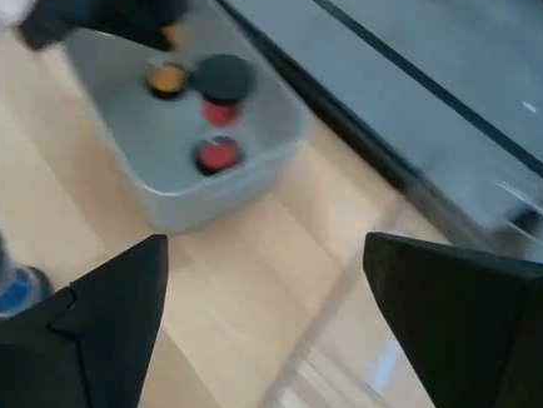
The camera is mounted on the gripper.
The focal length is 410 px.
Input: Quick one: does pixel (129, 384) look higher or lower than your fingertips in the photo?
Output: lower
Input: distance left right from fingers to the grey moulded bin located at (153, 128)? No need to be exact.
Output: left 9 centimetres
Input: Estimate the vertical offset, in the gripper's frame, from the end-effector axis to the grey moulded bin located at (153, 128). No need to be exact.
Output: down 3 centimetres
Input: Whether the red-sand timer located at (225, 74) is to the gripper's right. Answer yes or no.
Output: no
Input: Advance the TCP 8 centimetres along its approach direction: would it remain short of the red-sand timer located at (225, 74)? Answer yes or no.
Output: yes
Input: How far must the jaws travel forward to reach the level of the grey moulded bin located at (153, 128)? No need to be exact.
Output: 28 centimetres
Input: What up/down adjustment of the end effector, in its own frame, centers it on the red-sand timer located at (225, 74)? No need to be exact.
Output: up 3 centimetres
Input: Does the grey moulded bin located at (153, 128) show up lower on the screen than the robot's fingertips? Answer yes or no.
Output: no
